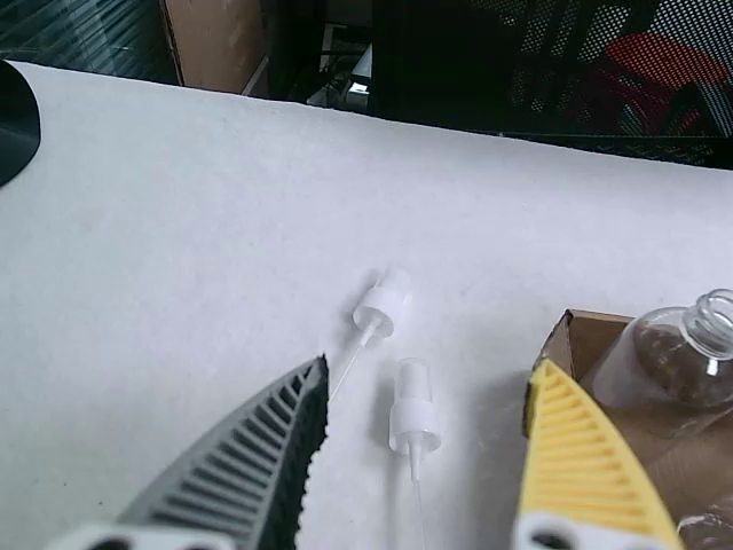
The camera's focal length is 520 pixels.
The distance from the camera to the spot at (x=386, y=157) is 357 mm.
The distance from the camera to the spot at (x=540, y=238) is 313 mm.
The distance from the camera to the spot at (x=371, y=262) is 295 mm.
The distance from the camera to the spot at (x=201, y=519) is 80 mm.
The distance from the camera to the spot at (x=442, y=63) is 538 mm.
